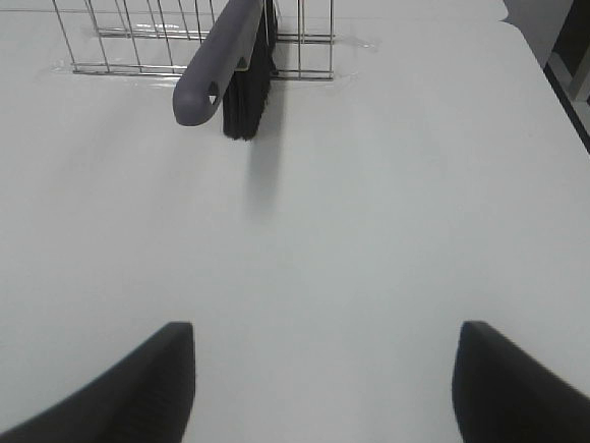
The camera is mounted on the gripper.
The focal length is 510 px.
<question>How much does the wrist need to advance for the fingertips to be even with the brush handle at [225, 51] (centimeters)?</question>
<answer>32.2 centimeters</answer>
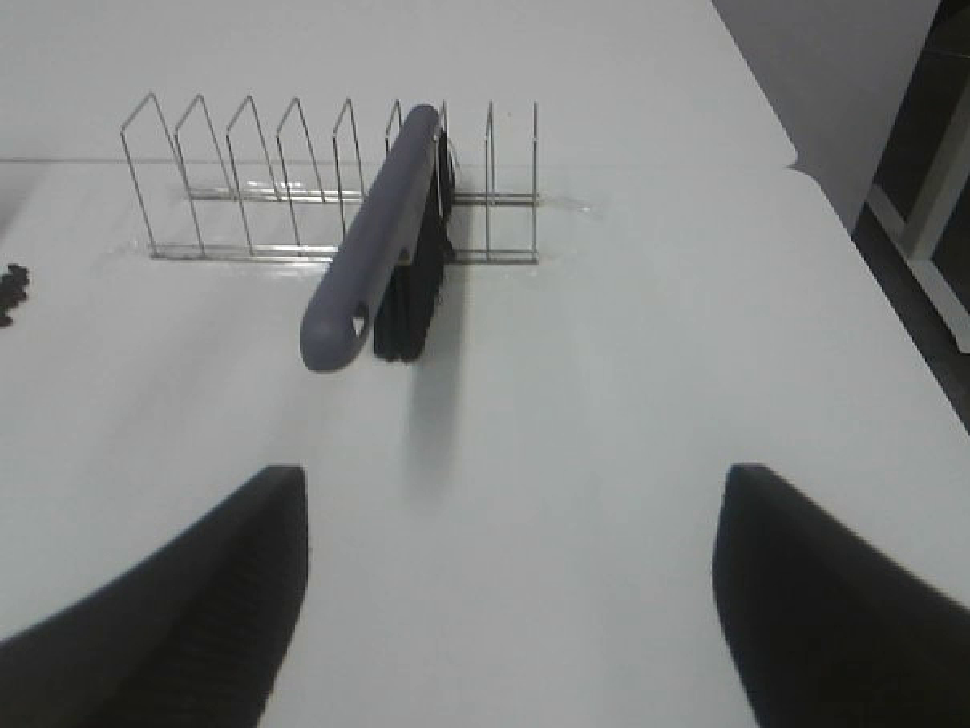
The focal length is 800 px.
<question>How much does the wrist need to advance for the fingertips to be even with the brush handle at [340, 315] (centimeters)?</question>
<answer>24.8 centimeters</answer>
